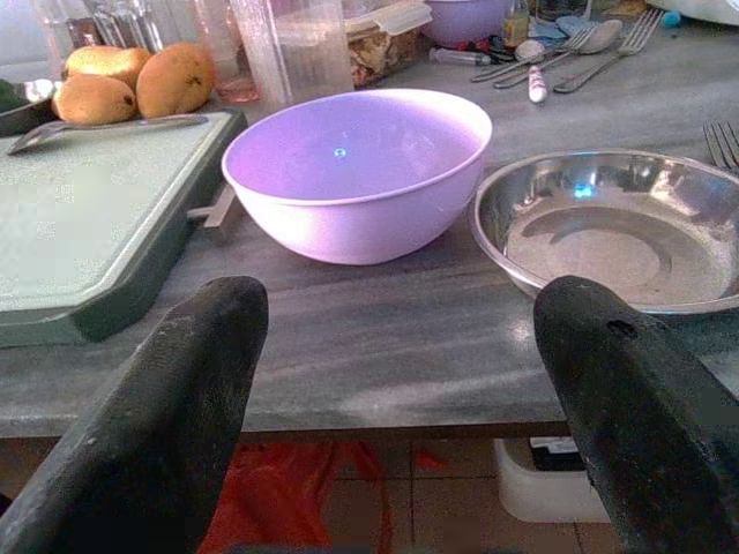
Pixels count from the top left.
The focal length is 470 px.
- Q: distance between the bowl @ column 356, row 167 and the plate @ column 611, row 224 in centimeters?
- Approximately 15.1 cm.
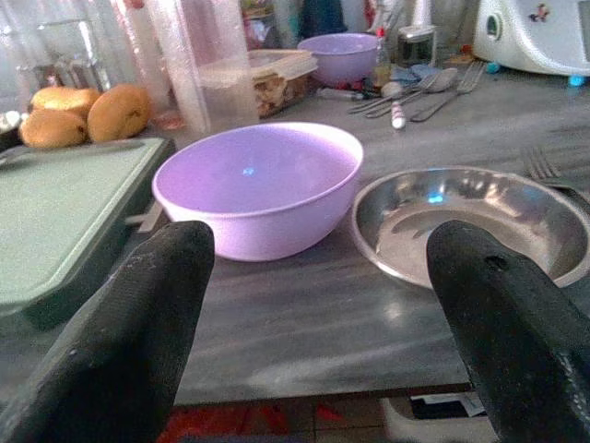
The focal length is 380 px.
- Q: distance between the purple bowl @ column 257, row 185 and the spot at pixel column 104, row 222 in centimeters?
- Approximately 12.3 cm.
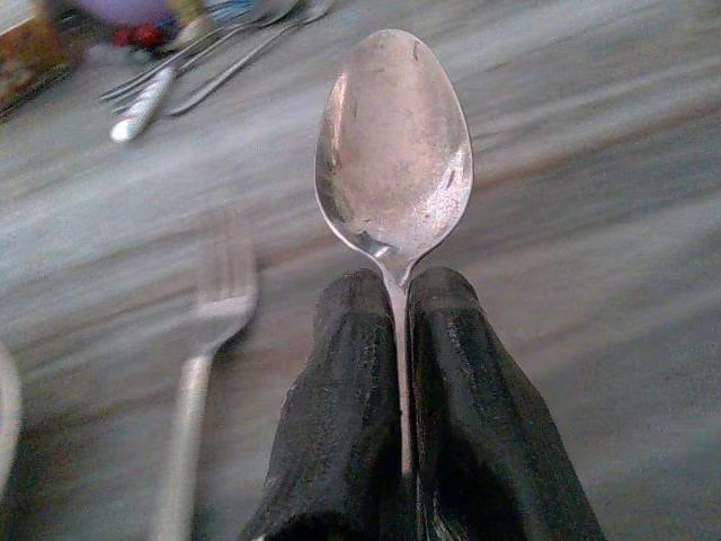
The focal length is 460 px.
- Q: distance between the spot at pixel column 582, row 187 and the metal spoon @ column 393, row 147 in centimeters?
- Approximately 7.9 cm.
